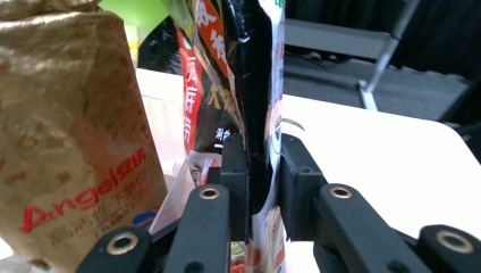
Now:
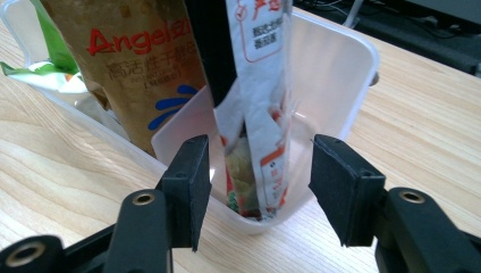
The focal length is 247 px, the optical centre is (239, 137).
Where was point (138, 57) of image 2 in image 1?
[85, 212]
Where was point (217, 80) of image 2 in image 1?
moved
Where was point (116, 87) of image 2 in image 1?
[61, 251]
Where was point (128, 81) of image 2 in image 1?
[76, 238]
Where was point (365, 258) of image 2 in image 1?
out of view
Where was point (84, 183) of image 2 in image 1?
out of view
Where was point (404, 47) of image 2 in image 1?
[304, 79]
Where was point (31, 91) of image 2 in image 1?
out of view
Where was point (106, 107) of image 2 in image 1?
[46, 269]
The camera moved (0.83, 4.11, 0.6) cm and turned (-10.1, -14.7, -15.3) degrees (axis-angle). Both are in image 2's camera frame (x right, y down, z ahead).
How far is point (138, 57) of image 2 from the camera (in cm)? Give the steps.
Same point in image 1: (85, 212)
Lens distortion: small
With the camera's turn undone = (85, 212) rotated by (10.1, 14.7, 15.3) degrees = (158, 132)
Shift in y = 132 − 57 = 75 px
Pixels from centre = 132 − 137 = -5 px
Depth = (focal length × move down − pixels from centre × move ahead) / shift = (247 × 4.11 − (-5) × 0.6) / 75 = (1015.17 − (-3)) / 75 = 1018.17 / 75 = 13.6 cm
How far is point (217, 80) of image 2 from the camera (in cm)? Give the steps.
Same point in image 1: it moved, so can't triangulate
Depth by eye ≈ 8.7 cm
